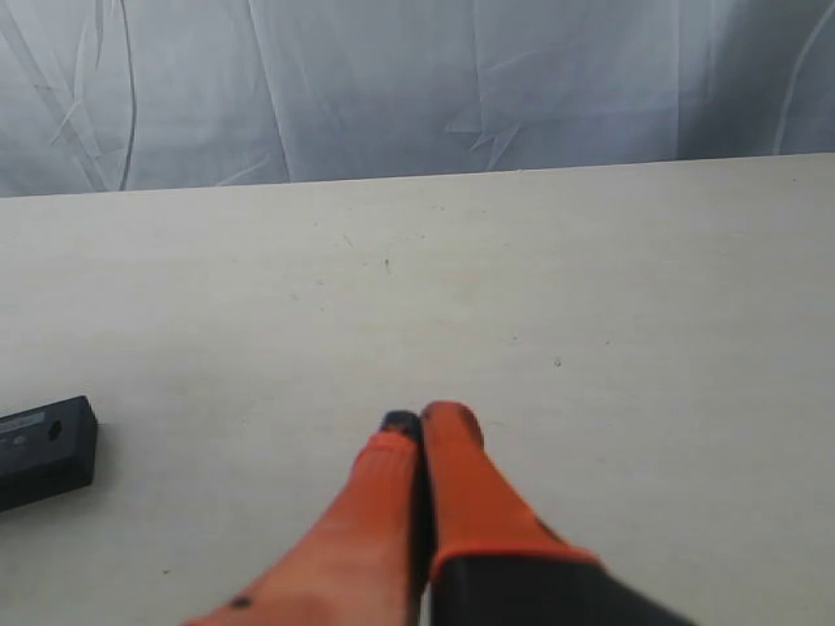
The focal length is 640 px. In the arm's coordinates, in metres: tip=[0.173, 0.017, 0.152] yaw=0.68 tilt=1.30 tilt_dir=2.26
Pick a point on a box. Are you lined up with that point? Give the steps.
Box: at (41, 451)
Spot straight below the gripper: below the image
Gap right in the image ~ -0.206 m
Gap up in the image ~ 0.154 m
Image right, in the arm's axes = (cos(yaw), sin(yaw)) = (cos(0.68), sin(0.68)) = (0.778, 0.629)
Image up, in the arm's axes = (-sin(yaw), cos(yaw)) = (-0.629, 0.778)
Move = gap right * image right + gap up * image up = -0.206 * (0.778, 0.629) + 0.154 * (-0.629, 0.778) = (-0.257, -0.010) m
New position = tip + move = (0.173, 0.017) + (-0.257, -0.010) = (-0.084, 0.007) m
Distance to move = sqrt((-0.257)**2 + (-0.010)**2) = 0.257 m
Lined up (within 0.02 m)? 0.257 >= 0.02, so no
